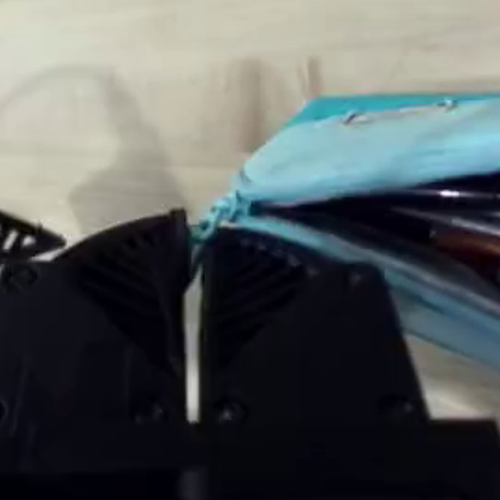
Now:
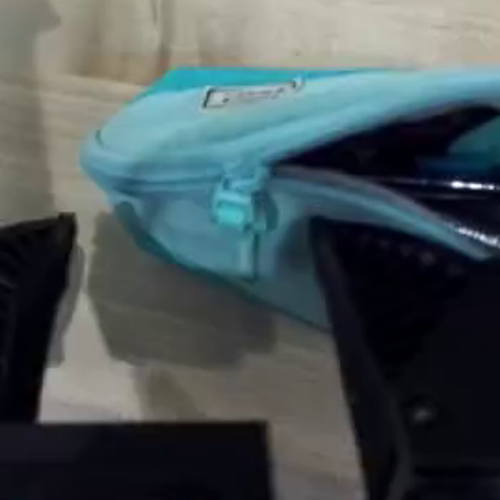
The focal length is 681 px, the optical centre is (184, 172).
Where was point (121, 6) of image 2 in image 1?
[276, 87]
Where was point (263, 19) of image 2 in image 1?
[402, 79]
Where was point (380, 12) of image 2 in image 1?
out of view
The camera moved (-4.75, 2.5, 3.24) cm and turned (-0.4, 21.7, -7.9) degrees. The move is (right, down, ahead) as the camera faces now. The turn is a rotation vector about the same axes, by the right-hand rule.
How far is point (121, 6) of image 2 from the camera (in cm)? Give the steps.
In image 1: (276, 87)
Lens distortion: small
With the camera's turn undone = (276, 87) rotated by (0.4, -21.7, 7.9) degrees = (27, 76)
Parallax in x = 27 - 121 = -94 px
Pixels from centre = 27 - 184 = -157 px
Depth = (focal length × move right - pixels from centre × move ahead) / parallax = (681 × (-4.75) - (-157) × 3.24) / (-94) = (-3234.75 - (-508.68)) / (-94) = -2726.07 / (-94) = 29.0 cm
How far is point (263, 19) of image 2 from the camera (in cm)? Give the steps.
In image 1: (402, 79)
Lens distortion: small
With the camera's turn undone = (402, 79) rotated by (0.4, -21.7, 7.9) degrees = (148, 91)
Parallax in x = 148 - 263 = -115 px
Pixels from centre = 148 - 184 = -36 px
Depth = (focal length × move right - pixels from centre × move ahead) / parallax = (681 × (-4.75) - (-36) × 3.24) / (-115) = (-3234.75 - (-116.64)) / (-115) = -3118.11 / (-115) = 27.1 cm
